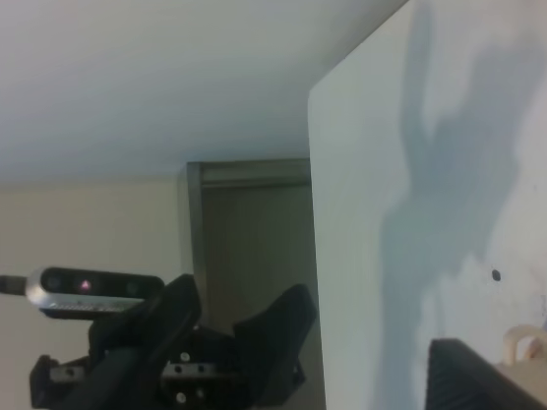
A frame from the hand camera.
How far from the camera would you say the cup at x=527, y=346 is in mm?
~297 millimetres.

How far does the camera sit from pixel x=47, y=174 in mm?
~965 millimetres.

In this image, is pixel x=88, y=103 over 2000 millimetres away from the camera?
No.

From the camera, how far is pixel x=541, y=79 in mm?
~323 millimetres.

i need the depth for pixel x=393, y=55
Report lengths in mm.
~509 millimetres.

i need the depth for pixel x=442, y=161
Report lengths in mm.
~434 millimetres.

